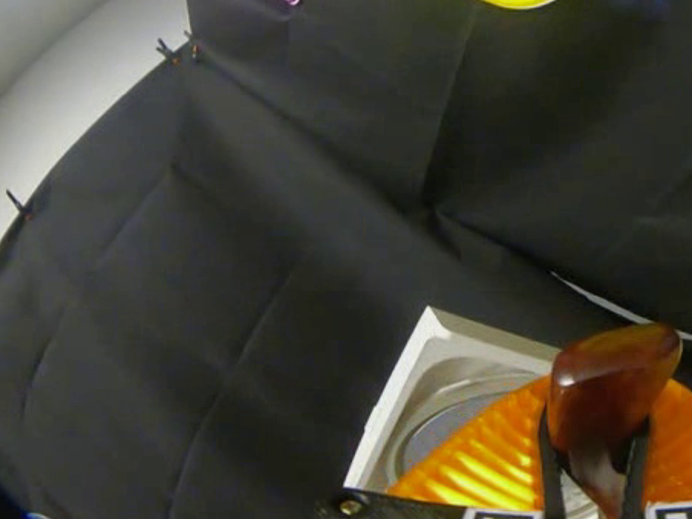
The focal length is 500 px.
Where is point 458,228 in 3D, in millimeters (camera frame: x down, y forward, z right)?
(-59, 818, 190)

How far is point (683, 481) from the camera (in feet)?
0.240

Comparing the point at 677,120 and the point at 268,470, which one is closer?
the point at 677,120

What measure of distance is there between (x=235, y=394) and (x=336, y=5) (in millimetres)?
839

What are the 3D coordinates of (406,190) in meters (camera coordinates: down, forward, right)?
(-0.131, 0.825, 0.102)

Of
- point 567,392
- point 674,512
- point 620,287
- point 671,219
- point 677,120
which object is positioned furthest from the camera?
point 620,287

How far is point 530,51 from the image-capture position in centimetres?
50.8

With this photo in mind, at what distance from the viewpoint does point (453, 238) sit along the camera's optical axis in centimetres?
81.2

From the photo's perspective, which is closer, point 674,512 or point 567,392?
point 674,512

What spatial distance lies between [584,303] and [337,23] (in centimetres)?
64.2

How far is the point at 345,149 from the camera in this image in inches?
33.05

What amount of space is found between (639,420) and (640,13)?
1.648 feet

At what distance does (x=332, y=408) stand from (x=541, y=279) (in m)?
0.531

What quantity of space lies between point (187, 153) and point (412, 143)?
582 millimetres

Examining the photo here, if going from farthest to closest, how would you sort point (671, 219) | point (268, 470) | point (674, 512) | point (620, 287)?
point (268, 470) → point (620, 287) → point (671, 219) → point (674, 512)

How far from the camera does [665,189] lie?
518 mm

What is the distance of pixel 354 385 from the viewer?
1.007m

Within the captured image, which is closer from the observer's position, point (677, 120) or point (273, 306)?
point (677, 120)

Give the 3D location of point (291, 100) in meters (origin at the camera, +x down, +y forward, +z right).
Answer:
(-0.303, 0.847, -0.113)

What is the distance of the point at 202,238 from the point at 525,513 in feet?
3.685

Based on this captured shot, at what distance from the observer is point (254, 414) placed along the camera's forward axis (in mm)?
996

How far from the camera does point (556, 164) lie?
0.606 meters

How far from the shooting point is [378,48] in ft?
2.124
